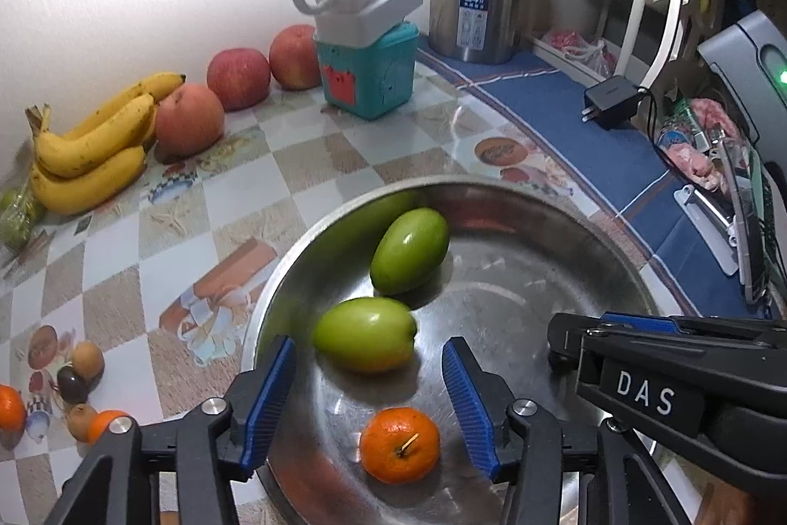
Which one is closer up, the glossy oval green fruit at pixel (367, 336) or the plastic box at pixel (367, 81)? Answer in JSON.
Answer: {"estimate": "glossy oval green fruit"}
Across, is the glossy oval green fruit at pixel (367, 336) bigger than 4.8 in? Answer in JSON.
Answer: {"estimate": false}
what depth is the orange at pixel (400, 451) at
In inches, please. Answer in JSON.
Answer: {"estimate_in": 4.8}
